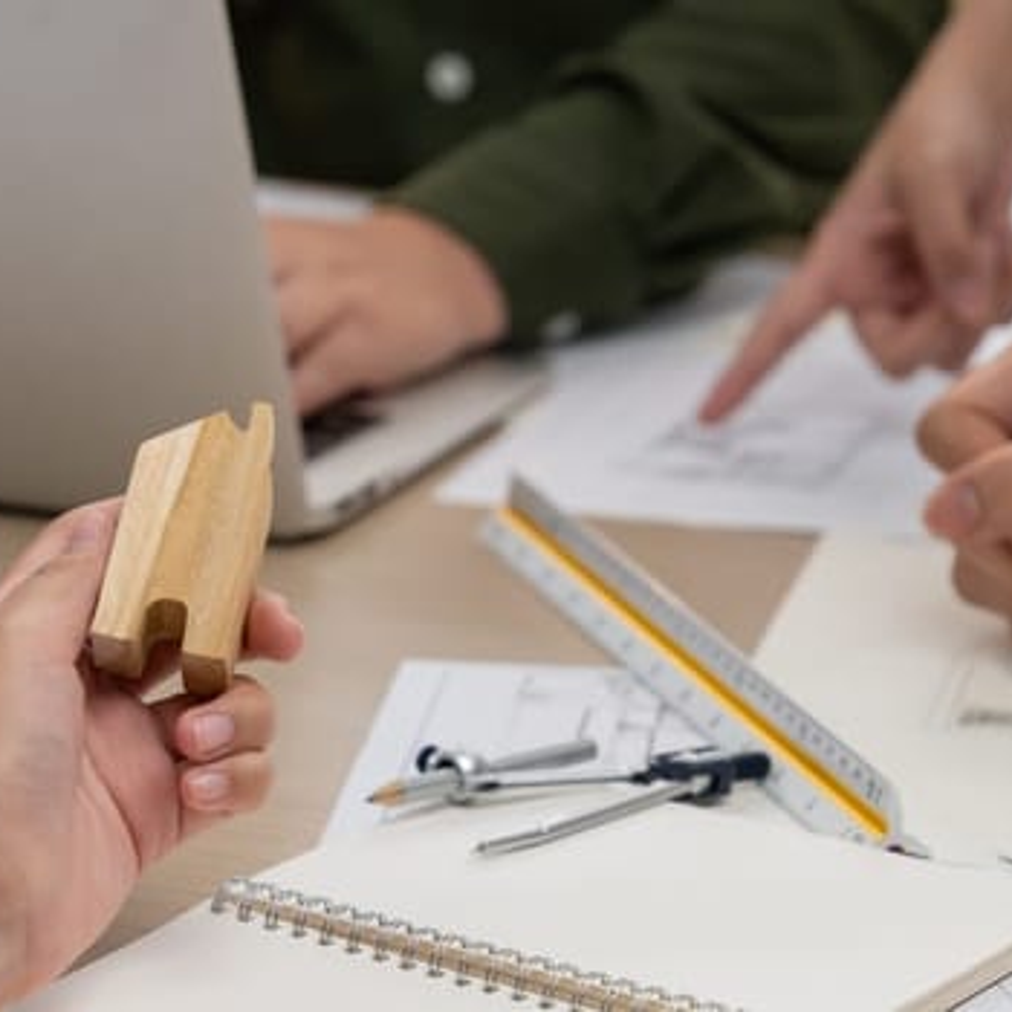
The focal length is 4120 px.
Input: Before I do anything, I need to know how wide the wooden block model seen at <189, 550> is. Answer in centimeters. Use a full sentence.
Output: The span of the wooden block model seen at <189, 550> from edge to edge is 3.8 centimeters.
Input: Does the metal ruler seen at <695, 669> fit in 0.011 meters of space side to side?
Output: no
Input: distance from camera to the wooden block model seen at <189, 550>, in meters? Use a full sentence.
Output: From where the picture was taken, the wooden block model seen at <189, 550> is about 1.103 meters away.
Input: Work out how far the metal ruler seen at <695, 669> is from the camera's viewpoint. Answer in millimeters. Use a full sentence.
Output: Relative to the camera, the metal ruler seen at <695, 669> sits at a depth of 1280 millimeters.
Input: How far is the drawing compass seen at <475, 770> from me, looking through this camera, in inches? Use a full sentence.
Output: The drawing compass seen at <475, 770> is at a depth of 46.4 inches.
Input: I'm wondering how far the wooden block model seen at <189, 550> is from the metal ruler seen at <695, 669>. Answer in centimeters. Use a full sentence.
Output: Measured in 3D, the distance from the metal ruler seen at <695, 669> to the wooden block model seen at <189, 550> is 22.6 centimeters.
